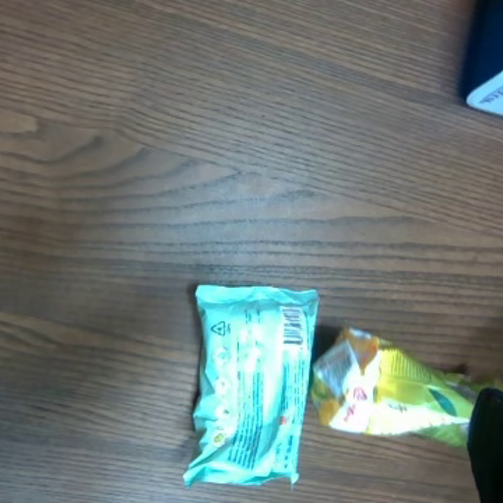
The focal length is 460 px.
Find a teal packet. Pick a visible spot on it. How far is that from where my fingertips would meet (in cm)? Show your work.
Where the fingertips would meet: at (223, 413), depth ≈ 9.5 cm
Teal packet: at (257, 319), depth ≈ 29.0 cm
Ahead = object depth - fingertip depth = 29.0 - 9.5 = 19.5 cm
Right of the fingertips ≈ 2.0 cm
Down from the fingertips ≈ 0.8 cm
Total distance = √(ahead² + right² + down²) = √(19.5² + 2.0² + 0.8²) = 19.6 cm
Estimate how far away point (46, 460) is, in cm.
29.1
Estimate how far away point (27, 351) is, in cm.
28.6
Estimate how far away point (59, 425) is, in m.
0.291
